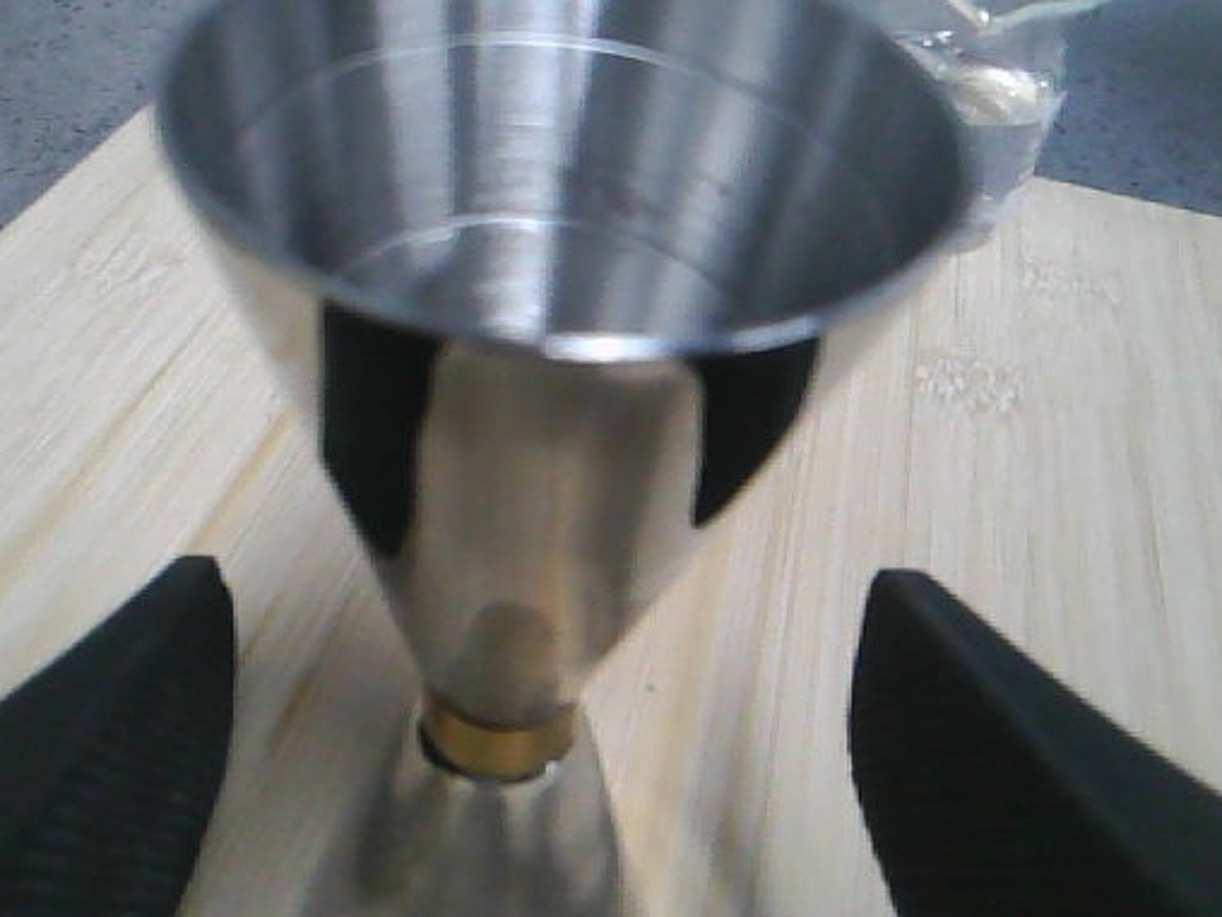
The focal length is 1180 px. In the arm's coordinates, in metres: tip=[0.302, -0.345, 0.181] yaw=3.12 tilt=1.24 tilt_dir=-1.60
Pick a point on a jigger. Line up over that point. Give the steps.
Jigger: pixel (549, 186)
Where the gripper would land: (550, 645)
Offset right in the picture ≈ -0.003 m
Offset up in the picture ≈ 0.010 m
Picture right, in the arm's axes = (cos(yaw), sin(yaw)) = (cos(3.12), sin(3.12)) = (-1.000, 0.022)
Picture up, in the arm's axes = (-sin(yaw), cos(yaw)) = (-0.022, -1.000)
Move = offset right × picture right + offset up × picture up = -0.003 × (-1.000, 0.022) + 0.010 × (-0.022, -1.000) = (0.003, -0.010) m
New position = tip + move = (0.302, -0.345) + (0.003, -0.010) = (0.305, -0.355) m
Distance to move = √(0.003² + (-0.010)²) = 0.010 m
Lined up before the move (within 0.02 m)? 0.010 < 0.02, so yes
